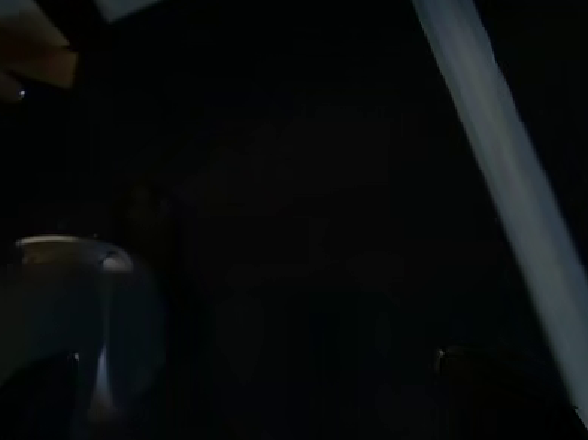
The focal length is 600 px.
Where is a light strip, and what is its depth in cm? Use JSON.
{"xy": [494, 185], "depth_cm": 65.3}
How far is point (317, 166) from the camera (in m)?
0.655
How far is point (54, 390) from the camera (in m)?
0.097
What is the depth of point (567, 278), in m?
0.661
